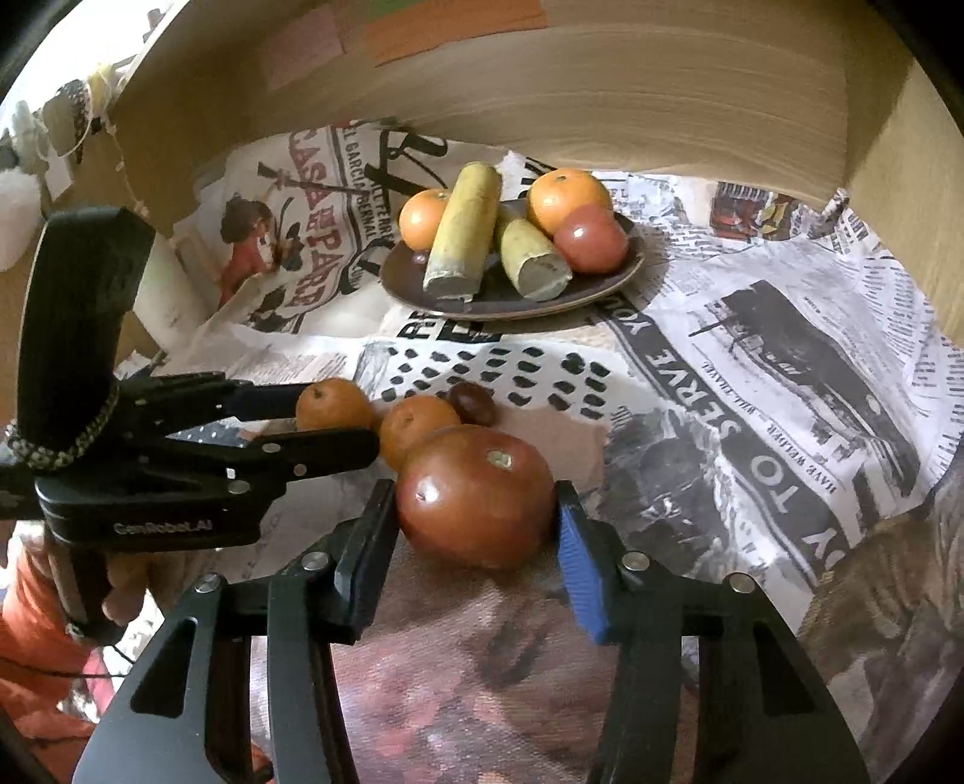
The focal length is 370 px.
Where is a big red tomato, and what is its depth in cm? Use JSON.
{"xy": [476, 496], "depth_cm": 9.6}
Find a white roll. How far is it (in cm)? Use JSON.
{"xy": [162, 289], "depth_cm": 30.4}
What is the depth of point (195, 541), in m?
0.081
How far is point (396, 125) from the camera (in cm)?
34.3
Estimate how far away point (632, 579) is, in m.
0.066
